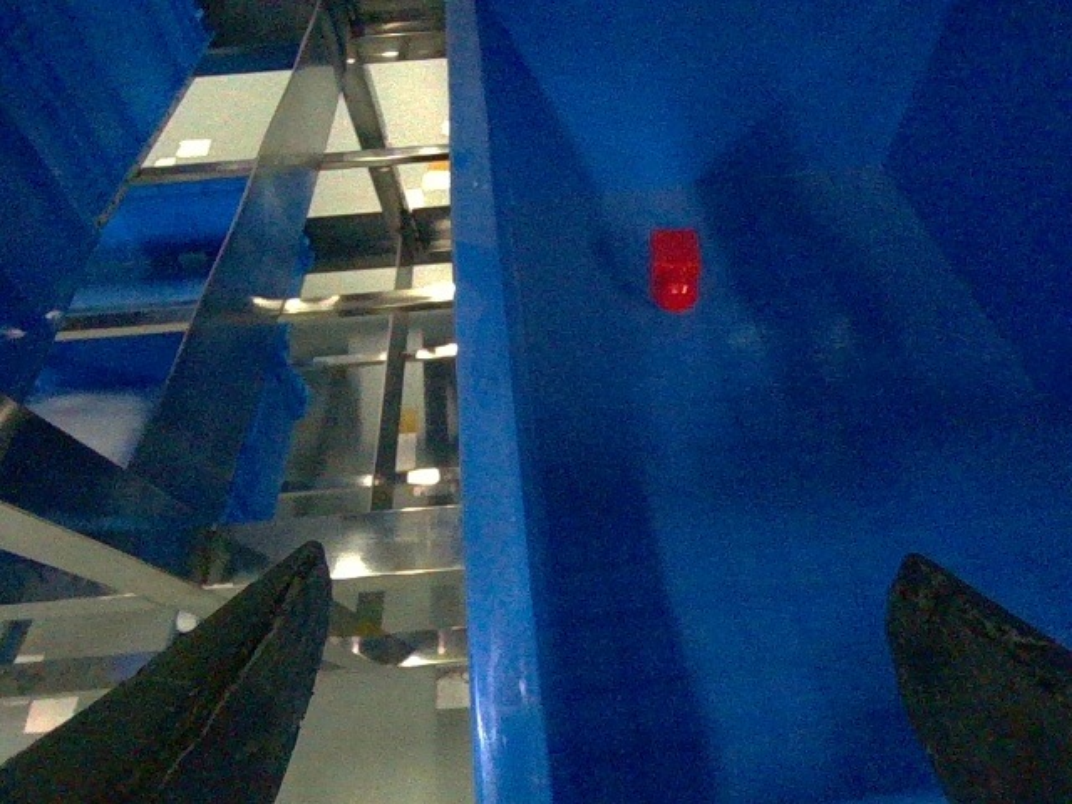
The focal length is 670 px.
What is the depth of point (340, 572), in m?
0.38
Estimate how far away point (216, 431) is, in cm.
42.4
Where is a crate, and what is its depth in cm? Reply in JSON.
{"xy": [503, 503], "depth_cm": 19.3}
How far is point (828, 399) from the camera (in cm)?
42.0
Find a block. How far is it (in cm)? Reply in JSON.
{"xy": [674, 272], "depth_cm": 45.3}
